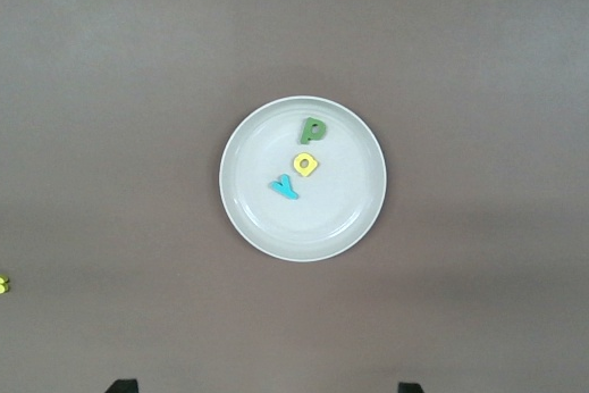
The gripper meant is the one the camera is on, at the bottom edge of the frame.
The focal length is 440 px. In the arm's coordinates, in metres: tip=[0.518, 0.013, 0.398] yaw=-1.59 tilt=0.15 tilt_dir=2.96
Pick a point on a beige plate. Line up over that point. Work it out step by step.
Beige plate: at (331, 219)
Spot straight below the gripper: (296, 198)
Offset right in the picture ≈ 0.044 m
Offset up in the picture ≈ -0.028 m
Picture right, in the arm's axes = (cos(yaw), sin(yaw)) = (cos(-1.59), sin(-1.59)) = (-0.019, -1.000)
Picture up, in the arm's axes = (-sin(yaw), cos(yaw)) = (1.000, -0.019)
Move = offset right × picture right + offset up × picture up = 0.044 × (-0.019, -1.000) + (-0.028) × (1.000, -0.019) = (-0.029, -0.043) m
Target = tip + move = (0.518, 0.013) + (-0.029, -0.043) = (0.489, -0.030) m
Distance to move = √((-0.029)² + (-0.043)²) = 0.052 m
Already lined up (within 0.02 m)? 0.052 ≥ 0.02, so no
